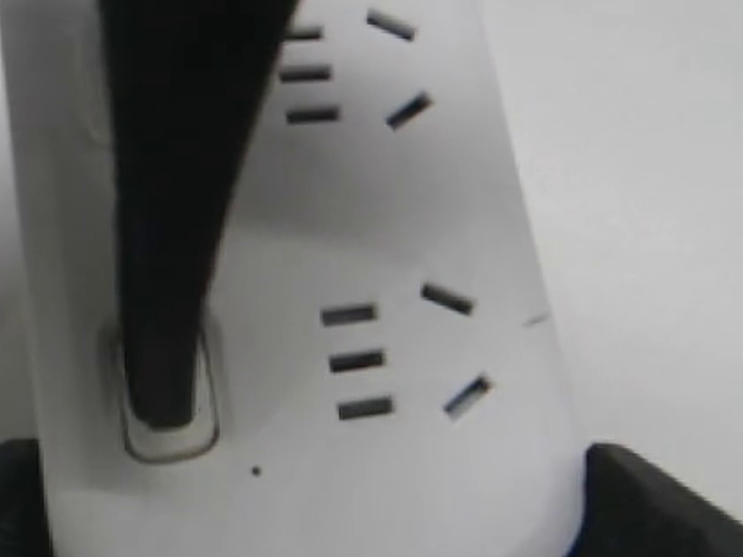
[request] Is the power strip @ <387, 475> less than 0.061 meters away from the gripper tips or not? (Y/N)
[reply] Y
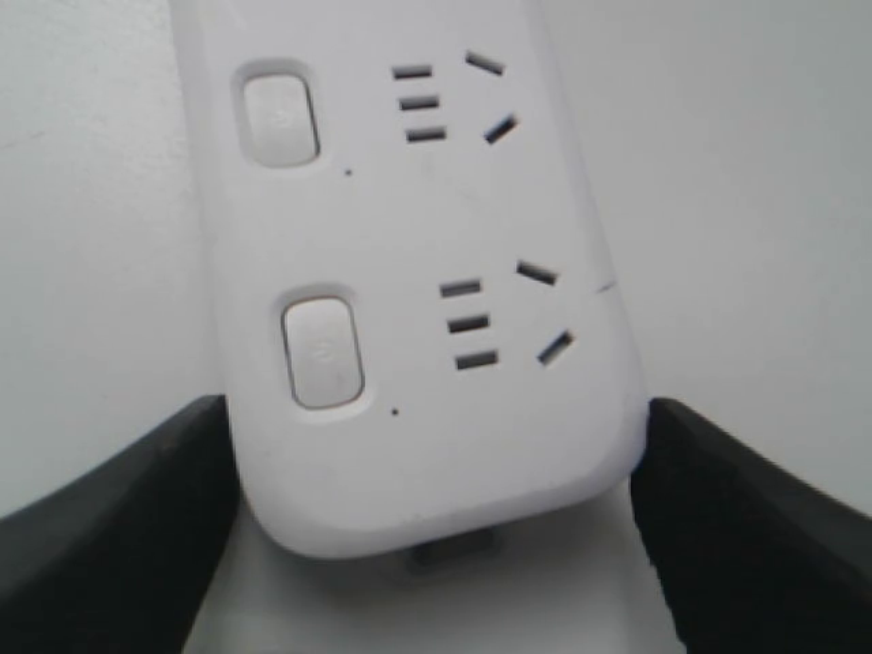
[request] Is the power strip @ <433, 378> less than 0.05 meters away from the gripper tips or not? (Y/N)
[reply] Y
